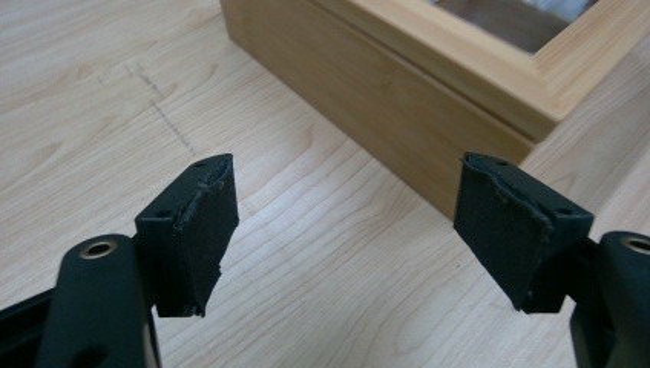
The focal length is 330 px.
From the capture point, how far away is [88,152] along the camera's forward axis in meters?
0.208

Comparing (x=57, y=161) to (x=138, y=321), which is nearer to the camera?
(x=138, y=321)

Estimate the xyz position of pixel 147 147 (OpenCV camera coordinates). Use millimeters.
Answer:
(-112, -23, 210)

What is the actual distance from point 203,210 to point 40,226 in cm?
16.1

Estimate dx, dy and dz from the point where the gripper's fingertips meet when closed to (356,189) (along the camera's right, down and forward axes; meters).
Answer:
(0.013, 0.008, 0.087)

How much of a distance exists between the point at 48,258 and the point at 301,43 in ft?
0.589

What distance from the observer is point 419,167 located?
0.179 metres

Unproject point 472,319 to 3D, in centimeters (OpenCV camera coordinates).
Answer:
(7.0, 6.4, 15.7)

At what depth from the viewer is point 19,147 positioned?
20.9cm

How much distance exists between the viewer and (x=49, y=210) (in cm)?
18.6

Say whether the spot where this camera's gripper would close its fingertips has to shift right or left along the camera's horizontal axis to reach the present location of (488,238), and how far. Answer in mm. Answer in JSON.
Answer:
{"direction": "right", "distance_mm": 40}

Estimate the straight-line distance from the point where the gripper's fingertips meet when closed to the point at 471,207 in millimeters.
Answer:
41

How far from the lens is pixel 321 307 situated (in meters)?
0.160

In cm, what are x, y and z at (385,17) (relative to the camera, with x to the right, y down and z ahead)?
(2.6, -7.1, 14.2)

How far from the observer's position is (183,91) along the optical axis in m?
0.237

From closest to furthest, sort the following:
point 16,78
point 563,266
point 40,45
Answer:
point 563,266, point 16,78, point 40,45

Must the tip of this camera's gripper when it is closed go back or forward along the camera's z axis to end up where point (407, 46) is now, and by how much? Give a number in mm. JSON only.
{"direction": "forward", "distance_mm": 32}

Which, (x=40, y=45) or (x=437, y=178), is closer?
(x=437, y=178)

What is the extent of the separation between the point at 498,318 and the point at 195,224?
5.86 inches

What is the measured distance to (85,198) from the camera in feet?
0.624

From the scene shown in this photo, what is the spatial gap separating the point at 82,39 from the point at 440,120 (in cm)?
29.1

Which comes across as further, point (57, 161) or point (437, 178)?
point (57, 161)

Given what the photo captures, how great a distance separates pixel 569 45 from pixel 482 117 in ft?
0.149

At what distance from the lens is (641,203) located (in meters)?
0.191

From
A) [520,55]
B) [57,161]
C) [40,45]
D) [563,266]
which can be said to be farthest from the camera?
[40,45]

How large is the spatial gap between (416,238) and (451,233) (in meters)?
0.020

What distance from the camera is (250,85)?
0.240 meters
